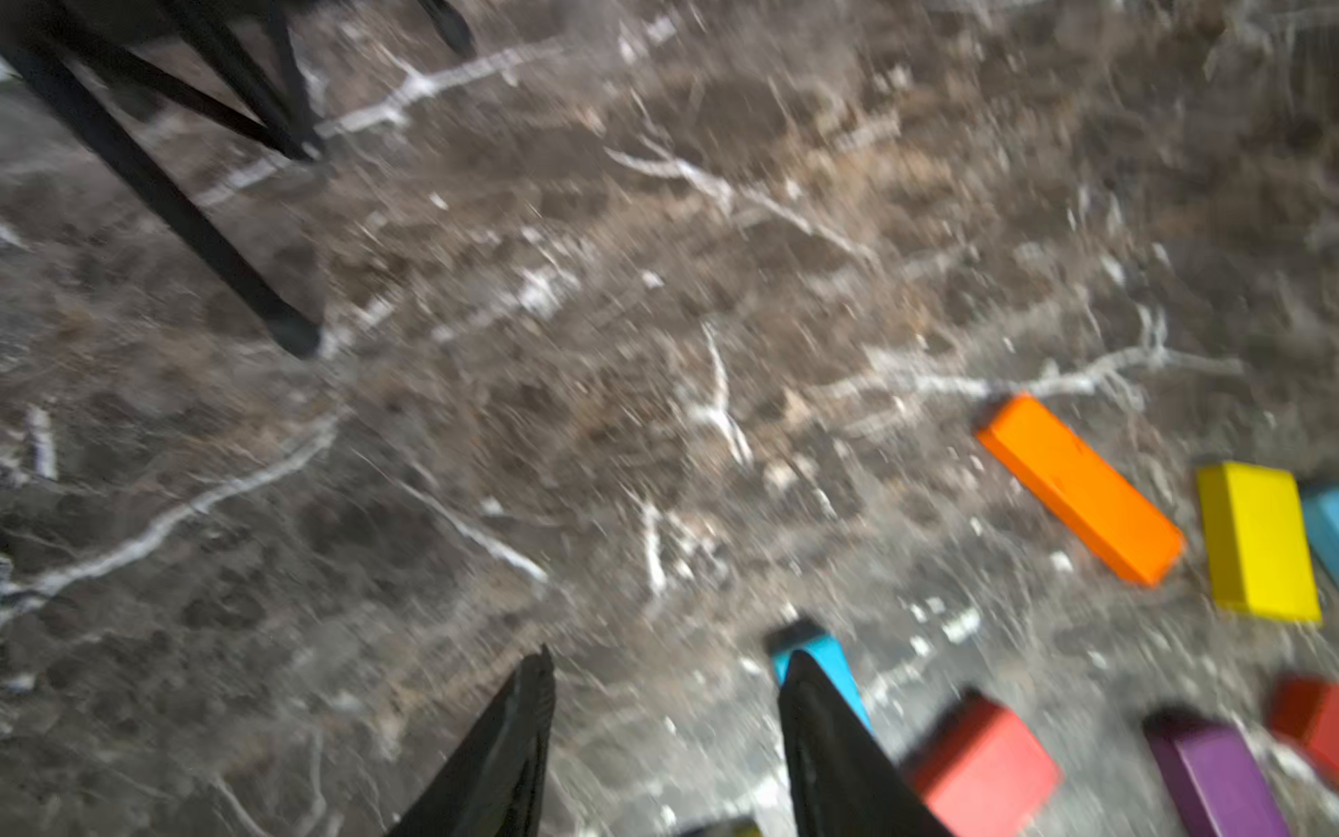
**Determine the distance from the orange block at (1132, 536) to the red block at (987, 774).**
12.0 centimetres

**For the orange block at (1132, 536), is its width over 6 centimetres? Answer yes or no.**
No

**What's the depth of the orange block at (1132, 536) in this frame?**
21.3 centimetres

